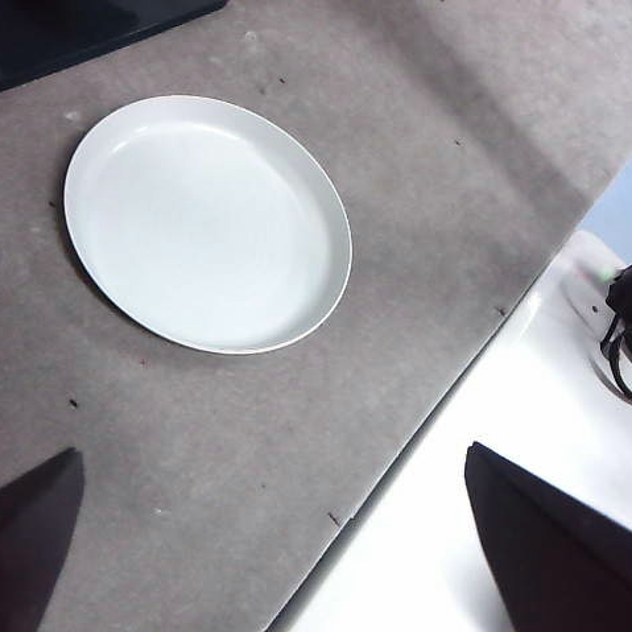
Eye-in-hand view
What left-right shift would put the TCP in line with the plate at (209, 224)? In cm, please. Roughly is fine. Leave out the unit. Count right as positive. Answer: -5
Is the plate at (209, 224) still farther away than 40cm along the line the tool tip is pointing? Return a boolean. Answer: false
